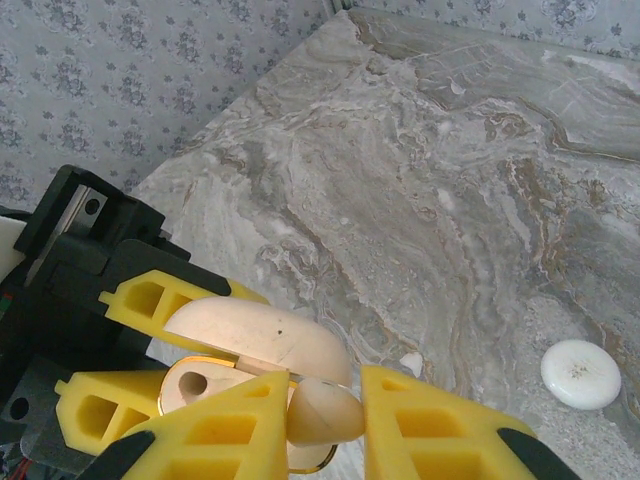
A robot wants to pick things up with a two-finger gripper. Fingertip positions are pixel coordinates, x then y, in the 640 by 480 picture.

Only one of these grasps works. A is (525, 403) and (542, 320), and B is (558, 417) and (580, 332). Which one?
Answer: B

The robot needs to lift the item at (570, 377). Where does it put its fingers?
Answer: [[532, 346], [631, 411]]

